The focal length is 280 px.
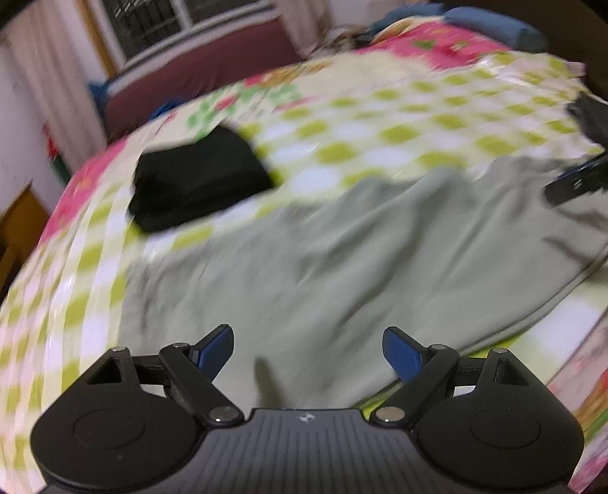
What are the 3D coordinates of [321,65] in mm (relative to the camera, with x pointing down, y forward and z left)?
(-712, 843, -52)

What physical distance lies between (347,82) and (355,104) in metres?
0.183

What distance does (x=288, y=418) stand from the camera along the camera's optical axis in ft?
0.193

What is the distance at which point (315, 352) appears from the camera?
195 mm

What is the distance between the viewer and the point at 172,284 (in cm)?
27.4

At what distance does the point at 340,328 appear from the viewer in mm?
201

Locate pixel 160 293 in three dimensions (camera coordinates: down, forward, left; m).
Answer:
(0.031, 0.269, 0.154)

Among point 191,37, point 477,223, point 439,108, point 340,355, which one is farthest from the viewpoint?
point 191,37

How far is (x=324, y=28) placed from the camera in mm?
1563

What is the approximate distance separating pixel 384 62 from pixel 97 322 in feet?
3.145

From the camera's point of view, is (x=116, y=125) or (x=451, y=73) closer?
(x=451, y=73)

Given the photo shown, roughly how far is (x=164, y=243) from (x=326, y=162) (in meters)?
0.243

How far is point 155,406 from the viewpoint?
0.057 m

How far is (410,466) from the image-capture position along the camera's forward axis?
0.042 metres

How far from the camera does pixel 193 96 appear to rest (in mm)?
1659

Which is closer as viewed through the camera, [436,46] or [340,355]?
[340,355]

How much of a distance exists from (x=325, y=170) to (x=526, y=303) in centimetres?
28.7

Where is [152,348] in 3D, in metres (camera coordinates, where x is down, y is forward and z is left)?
(0.079, 0.230, 0.144)

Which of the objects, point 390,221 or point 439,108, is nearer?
point 390,221

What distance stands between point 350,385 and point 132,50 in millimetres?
2701

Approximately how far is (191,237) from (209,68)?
1934 mm

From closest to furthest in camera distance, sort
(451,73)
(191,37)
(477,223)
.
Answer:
(477,223) → (451,73) → (191,37)

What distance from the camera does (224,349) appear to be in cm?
12.6
